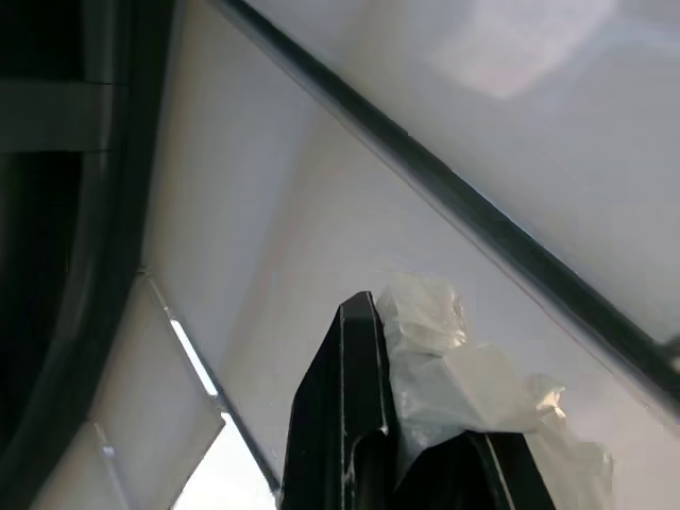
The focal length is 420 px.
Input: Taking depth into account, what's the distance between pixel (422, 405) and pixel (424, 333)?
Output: 15 mm
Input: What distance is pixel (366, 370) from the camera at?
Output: 69 mm
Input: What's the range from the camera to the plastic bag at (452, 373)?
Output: 65 mm
